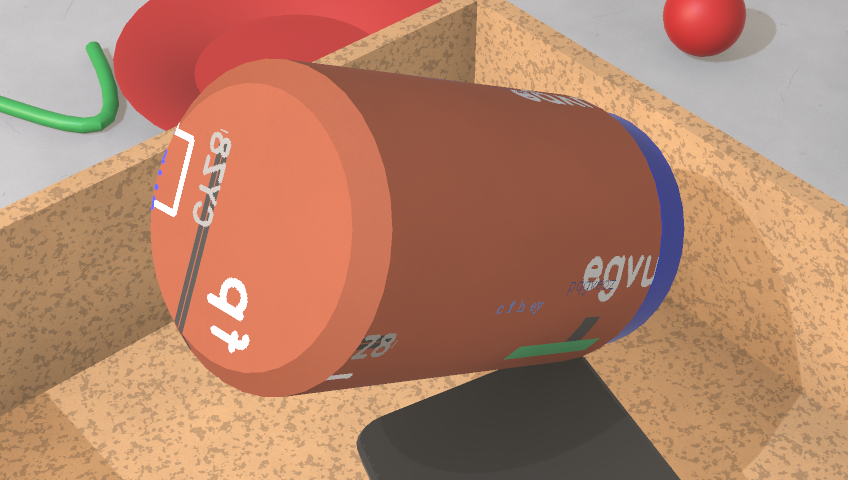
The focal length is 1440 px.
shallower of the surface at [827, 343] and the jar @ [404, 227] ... the jar @ [404, 227]
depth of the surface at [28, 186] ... 55.7 centimeters
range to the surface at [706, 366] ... 48.4 centimeters
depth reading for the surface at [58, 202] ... 43.6 centimeters
